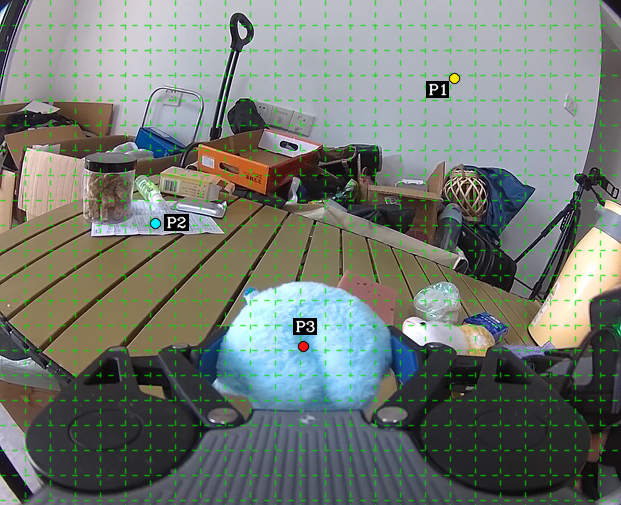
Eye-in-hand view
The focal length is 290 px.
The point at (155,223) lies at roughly 0.40m from the camera.
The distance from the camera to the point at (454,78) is 0.92m.
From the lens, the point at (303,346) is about 0.11m away.
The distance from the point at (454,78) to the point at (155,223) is 1.21m.
